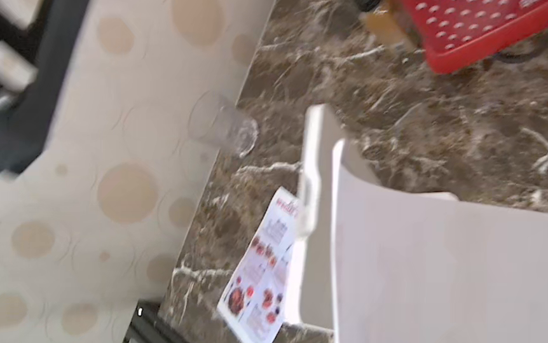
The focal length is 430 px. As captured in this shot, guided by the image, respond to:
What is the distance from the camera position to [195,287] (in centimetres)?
75.5

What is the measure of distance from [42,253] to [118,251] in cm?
11.7

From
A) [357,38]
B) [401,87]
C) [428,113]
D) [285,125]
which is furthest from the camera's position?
[285,125]

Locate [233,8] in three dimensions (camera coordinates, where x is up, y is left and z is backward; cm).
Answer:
(29.8, 7.1, -90.8)

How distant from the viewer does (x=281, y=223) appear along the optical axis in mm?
651

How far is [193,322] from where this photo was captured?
727 millimetres

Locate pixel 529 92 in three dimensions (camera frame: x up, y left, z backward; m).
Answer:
(0.081, -0.279, -0.437)

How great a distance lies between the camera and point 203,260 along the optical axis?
766 mm

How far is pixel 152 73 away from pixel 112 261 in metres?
0.326

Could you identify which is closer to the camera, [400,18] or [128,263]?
[400,18]

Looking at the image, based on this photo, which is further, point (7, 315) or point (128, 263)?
point (128, 263)

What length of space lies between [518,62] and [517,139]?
87mm

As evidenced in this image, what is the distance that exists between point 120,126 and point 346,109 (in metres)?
0.409

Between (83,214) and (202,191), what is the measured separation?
8.80 inches

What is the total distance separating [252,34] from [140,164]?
0.341 meters

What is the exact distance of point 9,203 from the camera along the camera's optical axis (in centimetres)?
72.6

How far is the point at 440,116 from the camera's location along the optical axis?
0.508 metres

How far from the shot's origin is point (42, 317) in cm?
77.2

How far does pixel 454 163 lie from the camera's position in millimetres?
473

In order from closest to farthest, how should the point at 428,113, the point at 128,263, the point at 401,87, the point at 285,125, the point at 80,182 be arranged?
the point at 428,113 → the point at 401,87 → the point at 285,125 → the point at 80,182 → the point at 128,263

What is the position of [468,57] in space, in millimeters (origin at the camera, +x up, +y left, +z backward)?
(124, -230, -483)

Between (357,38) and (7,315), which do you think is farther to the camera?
(7,315)

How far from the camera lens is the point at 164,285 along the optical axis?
0.898 metres
